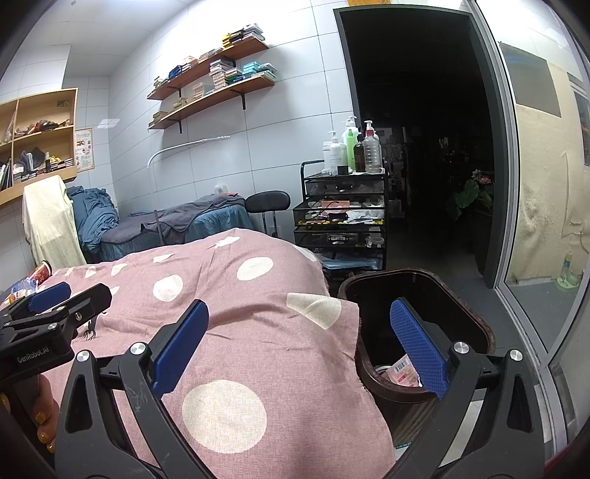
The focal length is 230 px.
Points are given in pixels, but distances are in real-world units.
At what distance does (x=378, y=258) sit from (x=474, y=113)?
2.543 meters

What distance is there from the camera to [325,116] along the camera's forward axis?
48.79 inches

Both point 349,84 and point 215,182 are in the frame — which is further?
point 215,182

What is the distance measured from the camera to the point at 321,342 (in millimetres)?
224

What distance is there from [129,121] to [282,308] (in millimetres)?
2926

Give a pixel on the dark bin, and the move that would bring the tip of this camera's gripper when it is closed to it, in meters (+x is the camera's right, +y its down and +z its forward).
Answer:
[475, 316], offset (0.280, 0.089, 0.136)

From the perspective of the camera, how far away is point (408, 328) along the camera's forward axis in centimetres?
8.9

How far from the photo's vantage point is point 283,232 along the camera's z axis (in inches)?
61.85

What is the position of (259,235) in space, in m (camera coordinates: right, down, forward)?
(-0.101, -0.006, 0.573)

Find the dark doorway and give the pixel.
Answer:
[424, 129]

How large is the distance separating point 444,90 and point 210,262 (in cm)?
295.4

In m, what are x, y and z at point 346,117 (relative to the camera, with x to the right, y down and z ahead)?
(0.279, -0.719, 1.201)

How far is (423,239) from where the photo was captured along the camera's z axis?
235.3 cm

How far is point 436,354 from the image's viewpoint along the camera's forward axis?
0.064 meters

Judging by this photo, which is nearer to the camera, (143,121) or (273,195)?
(273,195)

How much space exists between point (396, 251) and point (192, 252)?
81.51 inches

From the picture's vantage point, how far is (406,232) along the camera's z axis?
8.661ft

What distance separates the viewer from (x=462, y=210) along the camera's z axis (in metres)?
1.682

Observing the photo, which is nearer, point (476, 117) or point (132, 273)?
point (132, 273)
